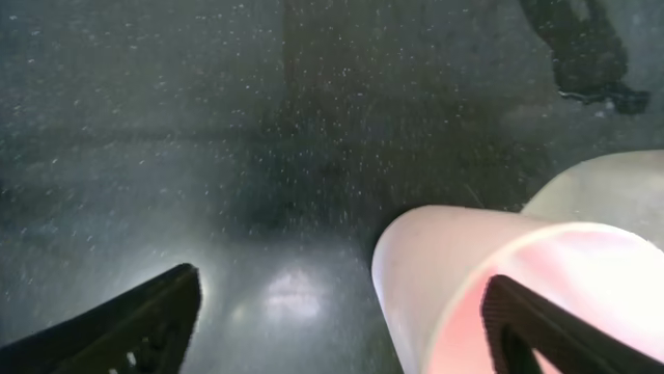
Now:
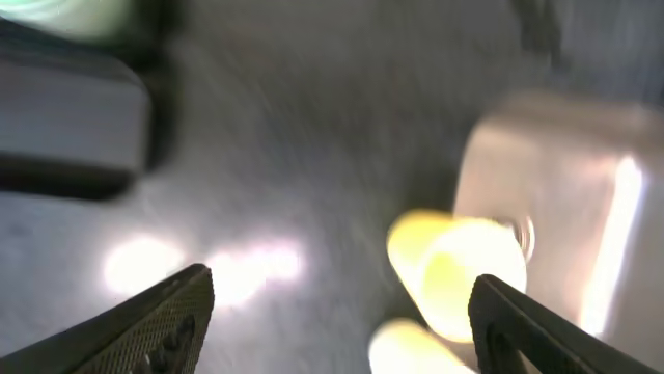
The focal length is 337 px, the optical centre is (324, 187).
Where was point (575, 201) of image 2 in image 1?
out of view
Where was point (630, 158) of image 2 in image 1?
out of view
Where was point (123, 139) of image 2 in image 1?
out of view
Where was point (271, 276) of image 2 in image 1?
out of view
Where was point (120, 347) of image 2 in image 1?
on the gripper
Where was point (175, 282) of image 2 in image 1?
on the gripper
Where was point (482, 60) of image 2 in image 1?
[508, 111]
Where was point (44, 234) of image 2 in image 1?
out of view
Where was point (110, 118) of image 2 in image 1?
out of view
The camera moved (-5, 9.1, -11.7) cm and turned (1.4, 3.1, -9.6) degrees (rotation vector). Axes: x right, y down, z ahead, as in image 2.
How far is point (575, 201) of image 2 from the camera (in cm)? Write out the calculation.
In image 1: out of view, so can't triangulate
Depth ≈ 33.4 cm
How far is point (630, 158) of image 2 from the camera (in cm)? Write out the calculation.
In image 1: out of view, so can't triangulate
Depth ≈ 34.4 cm
